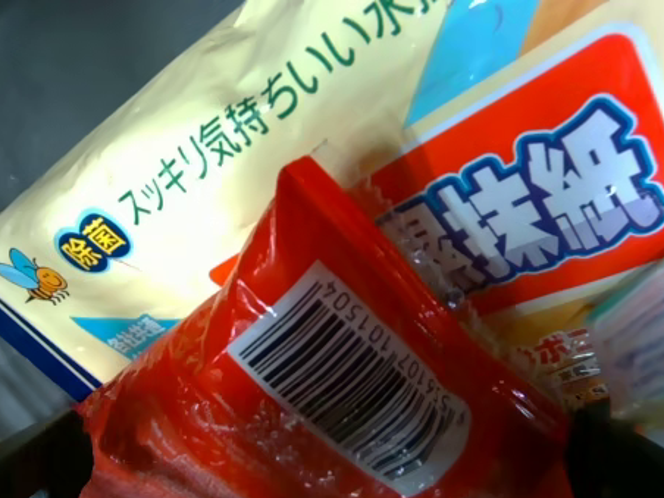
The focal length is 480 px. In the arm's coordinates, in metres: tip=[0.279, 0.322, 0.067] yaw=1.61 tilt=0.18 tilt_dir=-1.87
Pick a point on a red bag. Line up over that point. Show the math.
Red bag: pixel (391, 453)
Going straight down, the gripper lands at: (324, 434)
Offset right in the image ~ 0.013 m
Offset up in the image ~ 0.004 m
Image right, in the arm's axes = (cos(yaw), sin(yaw)) = (cos(1.61), sin(1.61)) = (-0.039, 0.999)
Image up, in the arm's axes = (-sin(yaw), cos(yaw)) = (-0.999, -0.039)
Move = offset right * image right + offset up * image up = 0.013 * (-0.039, 0.999) + 0.004 * (-0.999, -0.039) = (-0.005, 0.013) m
Target = tip + move = (0.279, 0.322) + (-0.005, 0.013) = (0.274, 0.335) m
Length of the move = sqrt((-0.005)**2 + 0.013**2) = 0.014 m
Lined up to begin with (within 0.02 m)? 0.014 < 0.02, so yes
